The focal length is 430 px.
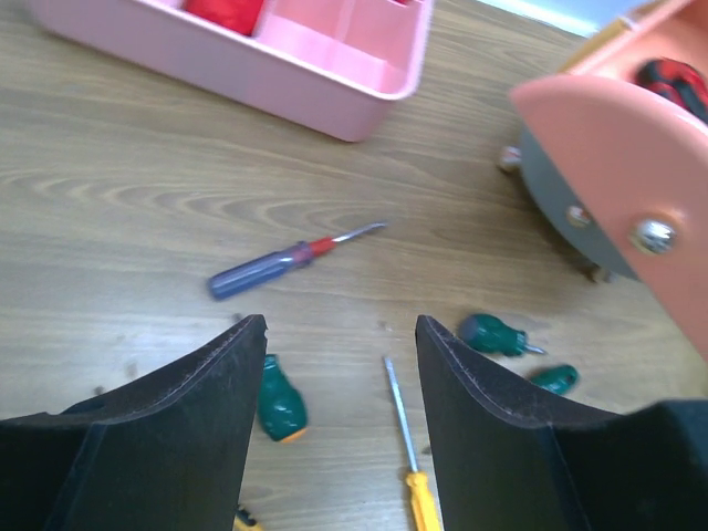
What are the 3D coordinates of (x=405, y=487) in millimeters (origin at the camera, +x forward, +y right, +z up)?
(338, 38, -170)

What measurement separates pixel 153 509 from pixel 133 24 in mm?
340

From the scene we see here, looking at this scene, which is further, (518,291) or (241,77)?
(518,291)

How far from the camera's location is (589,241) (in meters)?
0.406

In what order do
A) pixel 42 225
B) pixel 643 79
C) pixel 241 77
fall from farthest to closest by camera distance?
pixel 241 77
pixel 42 225
pixel 643 79

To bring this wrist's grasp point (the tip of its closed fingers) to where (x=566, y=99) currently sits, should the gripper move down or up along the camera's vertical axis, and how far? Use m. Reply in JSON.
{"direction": "up", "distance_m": 0.110}

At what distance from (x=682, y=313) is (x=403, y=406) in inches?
8.00

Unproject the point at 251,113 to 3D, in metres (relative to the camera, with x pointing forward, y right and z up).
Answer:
(0.379, -0.092, 0.138)

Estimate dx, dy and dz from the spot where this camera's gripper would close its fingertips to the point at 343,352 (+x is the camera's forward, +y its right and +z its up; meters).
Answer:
(0.201, -0.004, -0.047)

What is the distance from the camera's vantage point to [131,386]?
0.288 feet

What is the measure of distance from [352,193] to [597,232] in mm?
226

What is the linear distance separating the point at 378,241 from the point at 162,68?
0.748 ft

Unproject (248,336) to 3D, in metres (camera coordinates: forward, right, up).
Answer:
(0.127, -0.032, -0.019)

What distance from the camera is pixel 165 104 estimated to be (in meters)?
0.356

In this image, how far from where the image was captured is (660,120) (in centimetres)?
19.7

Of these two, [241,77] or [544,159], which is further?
[544,159]

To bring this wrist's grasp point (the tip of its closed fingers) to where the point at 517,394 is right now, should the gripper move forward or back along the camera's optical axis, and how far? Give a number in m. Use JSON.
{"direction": "back", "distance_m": 0.068}

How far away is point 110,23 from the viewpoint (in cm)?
30.8

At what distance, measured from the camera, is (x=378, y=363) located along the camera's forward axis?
1.173 feet

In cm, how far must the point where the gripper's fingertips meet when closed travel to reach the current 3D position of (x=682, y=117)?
18.1

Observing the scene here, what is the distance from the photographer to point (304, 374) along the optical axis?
13.22 inches

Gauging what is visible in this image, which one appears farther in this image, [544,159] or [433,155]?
[433,155]

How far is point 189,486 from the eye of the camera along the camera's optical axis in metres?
0.085

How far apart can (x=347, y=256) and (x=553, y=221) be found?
0.687 ft

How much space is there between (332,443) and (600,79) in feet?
0.953

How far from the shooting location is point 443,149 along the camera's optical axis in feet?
1.431

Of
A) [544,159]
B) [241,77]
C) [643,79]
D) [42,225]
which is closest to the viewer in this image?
[643,79]
